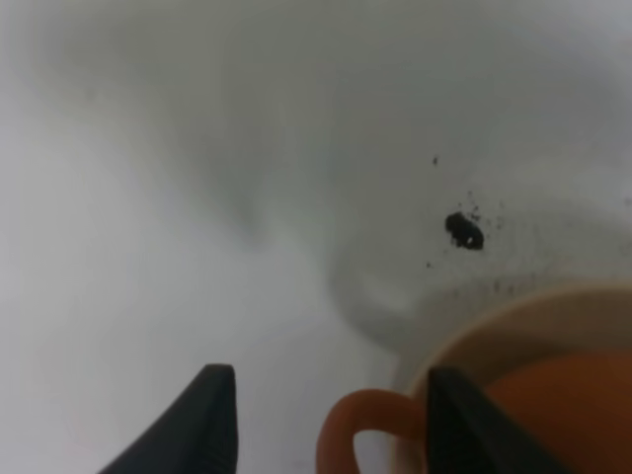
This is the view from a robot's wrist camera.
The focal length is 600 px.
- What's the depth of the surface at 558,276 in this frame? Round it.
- around 0.16 metres
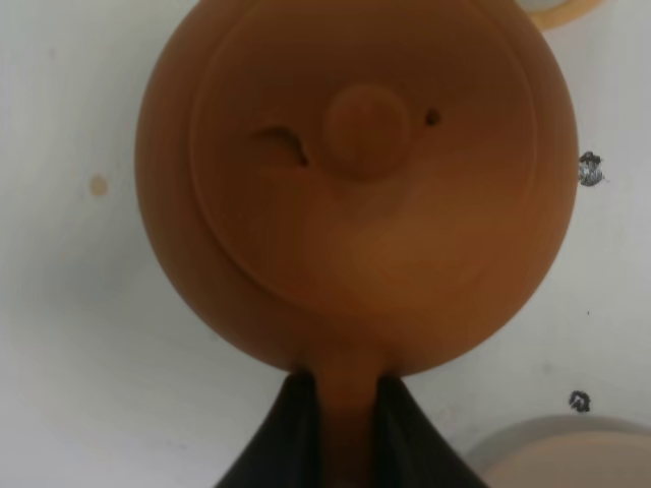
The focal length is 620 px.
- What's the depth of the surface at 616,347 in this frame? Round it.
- around 0.21 metres
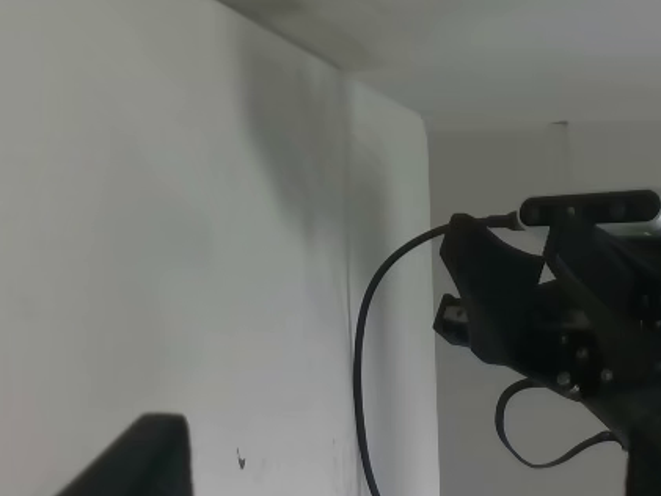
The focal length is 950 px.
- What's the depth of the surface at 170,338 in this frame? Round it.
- around 0.39 metres
